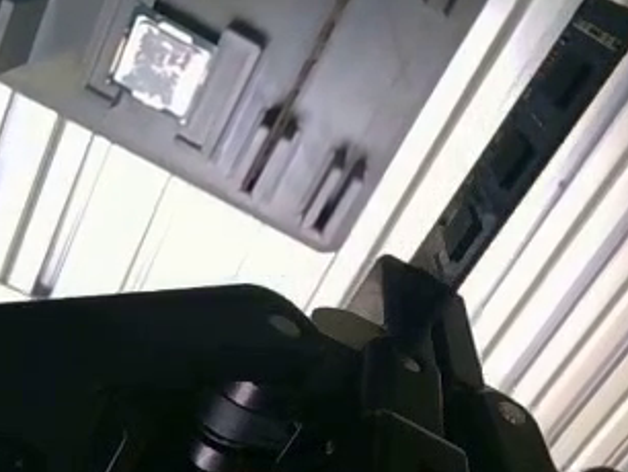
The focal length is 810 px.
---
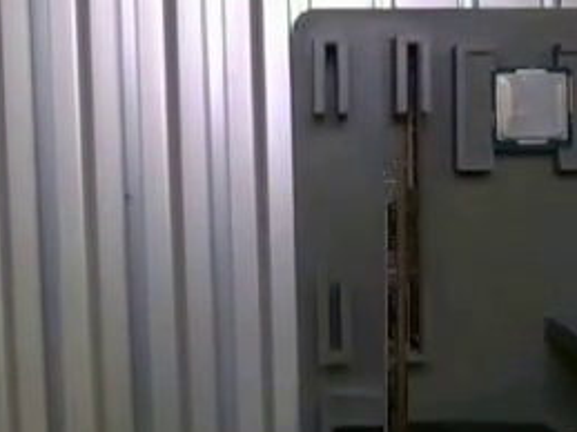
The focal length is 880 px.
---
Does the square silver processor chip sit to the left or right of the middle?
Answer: right
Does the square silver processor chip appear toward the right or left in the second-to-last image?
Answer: left
